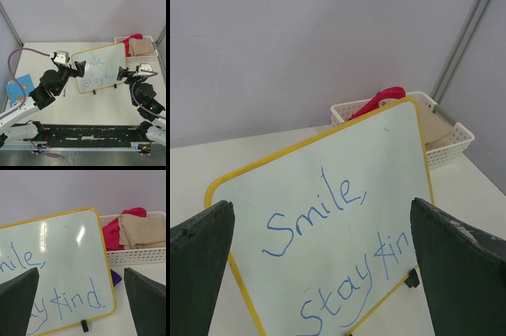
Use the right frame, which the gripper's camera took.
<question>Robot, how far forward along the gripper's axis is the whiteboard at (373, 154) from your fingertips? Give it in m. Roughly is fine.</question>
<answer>0.20</answer>
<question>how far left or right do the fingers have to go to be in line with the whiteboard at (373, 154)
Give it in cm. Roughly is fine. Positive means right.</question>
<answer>7</answer>
